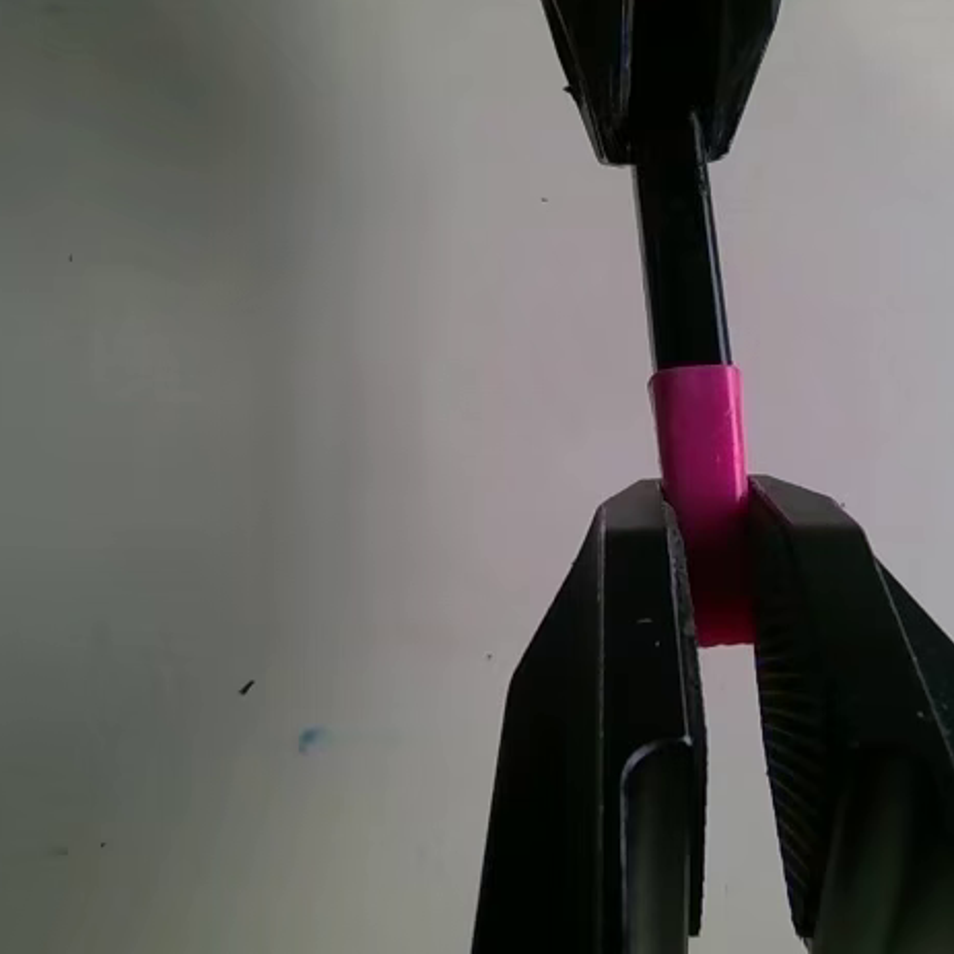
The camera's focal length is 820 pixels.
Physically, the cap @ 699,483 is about 3.1 centimetres in length.
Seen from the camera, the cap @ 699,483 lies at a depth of 9.1 centimetres.
